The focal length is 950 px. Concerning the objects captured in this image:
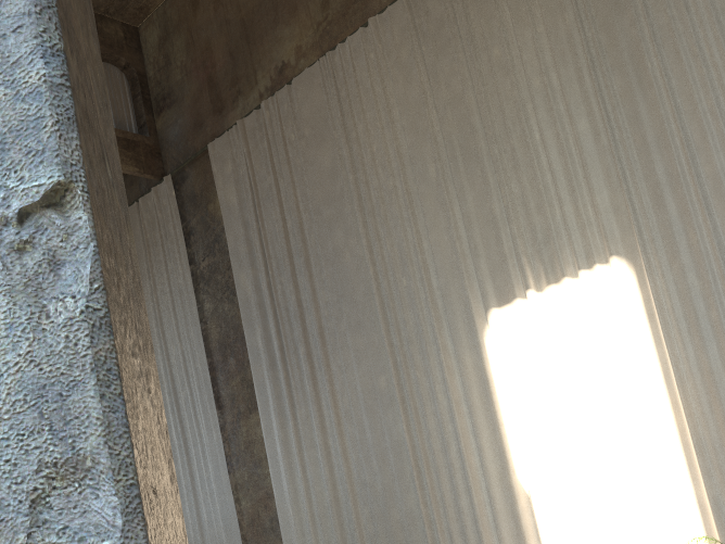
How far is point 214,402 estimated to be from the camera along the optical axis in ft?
47.3

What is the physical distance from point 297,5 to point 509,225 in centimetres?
514

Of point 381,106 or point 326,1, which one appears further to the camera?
point 326,1

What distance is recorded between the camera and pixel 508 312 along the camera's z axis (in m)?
11.1

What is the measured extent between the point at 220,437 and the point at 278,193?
12.2 feet

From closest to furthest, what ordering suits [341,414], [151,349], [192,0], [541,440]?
[151,349] < [541,440] < [341,414] < [192,0]

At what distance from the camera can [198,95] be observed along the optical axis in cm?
1563

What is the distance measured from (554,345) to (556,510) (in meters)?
1.83

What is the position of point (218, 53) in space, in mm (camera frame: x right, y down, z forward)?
(-2214, -3285, 15373)

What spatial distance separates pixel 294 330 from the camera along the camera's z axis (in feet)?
44.1

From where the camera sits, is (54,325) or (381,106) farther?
(381,106)

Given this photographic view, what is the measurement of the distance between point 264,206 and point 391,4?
10.5ft

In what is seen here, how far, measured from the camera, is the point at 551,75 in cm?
1111

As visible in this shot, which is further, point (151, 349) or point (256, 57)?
point (256, 57)

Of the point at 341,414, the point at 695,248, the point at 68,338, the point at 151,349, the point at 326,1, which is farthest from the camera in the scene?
the point at 326,1

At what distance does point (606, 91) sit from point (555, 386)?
3.14 meters

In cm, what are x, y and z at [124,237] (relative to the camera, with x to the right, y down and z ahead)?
(-29, -4, 118)

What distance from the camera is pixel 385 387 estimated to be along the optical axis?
12.2 metres

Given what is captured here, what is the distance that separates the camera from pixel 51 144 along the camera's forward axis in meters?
0.98

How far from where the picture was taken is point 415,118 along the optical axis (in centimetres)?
1236

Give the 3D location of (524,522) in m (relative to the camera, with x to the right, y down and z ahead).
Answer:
(1.84, 2.81, 10.54)

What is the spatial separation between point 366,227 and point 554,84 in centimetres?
299

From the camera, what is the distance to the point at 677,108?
1005 cm
